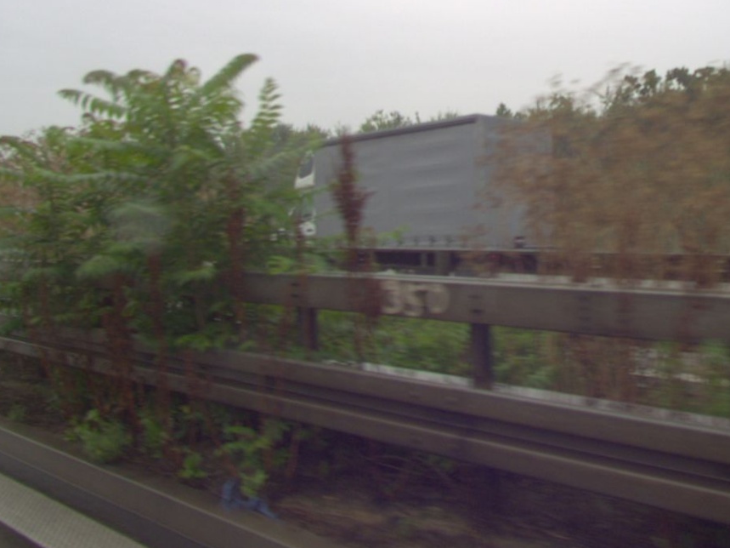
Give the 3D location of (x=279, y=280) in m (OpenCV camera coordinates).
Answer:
(-0.45, 0.03, 4.78)

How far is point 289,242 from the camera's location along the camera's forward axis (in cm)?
440

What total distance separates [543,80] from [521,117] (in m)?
0.25

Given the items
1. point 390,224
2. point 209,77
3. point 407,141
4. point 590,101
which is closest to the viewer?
point 590,101

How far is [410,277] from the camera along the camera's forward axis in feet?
12.8

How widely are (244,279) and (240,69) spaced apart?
3.72 ft

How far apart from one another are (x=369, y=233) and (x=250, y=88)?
122 centimetres

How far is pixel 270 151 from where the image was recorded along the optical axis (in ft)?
19.0

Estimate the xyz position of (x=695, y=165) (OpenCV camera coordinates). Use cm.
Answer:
(148, -47, 361)

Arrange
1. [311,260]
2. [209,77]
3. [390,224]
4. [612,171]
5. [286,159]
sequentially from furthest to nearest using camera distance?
[286,159], [390,224], [311,260], [209,77], [612,171]

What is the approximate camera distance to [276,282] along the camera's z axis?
476cm

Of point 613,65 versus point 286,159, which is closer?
point 613,65

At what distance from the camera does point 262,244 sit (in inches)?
194

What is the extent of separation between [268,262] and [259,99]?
104cm

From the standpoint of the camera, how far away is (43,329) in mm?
10025

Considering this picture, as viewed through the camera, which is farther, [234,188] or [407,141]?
[407,141]

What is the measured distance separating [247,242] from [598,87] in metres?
2.34

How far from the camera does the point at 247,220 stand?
4718 mm

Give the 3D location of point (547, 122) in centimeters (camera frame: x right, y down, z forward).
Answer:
(91, -73, 409)

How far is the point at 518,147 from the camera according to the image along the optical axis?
4.53 meters

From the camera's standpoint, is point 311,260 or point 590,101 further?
point 311,260

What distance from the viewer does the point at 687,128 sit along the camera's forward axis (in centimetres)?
364

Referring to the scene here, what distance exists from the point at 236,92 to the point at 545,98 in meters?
1.74
